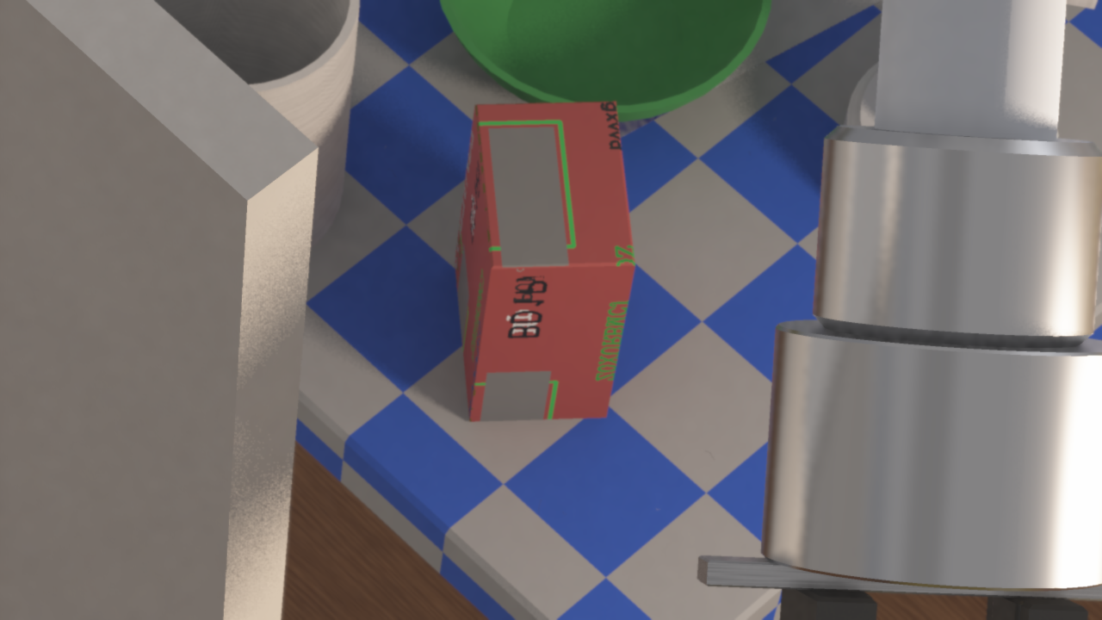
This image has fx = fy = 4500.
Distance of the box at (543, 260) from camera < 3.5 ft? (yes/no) No.
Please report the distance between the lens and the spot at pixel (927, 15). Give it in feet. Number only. 3.3
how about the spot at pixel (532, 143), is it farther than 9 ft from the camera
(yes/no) No.
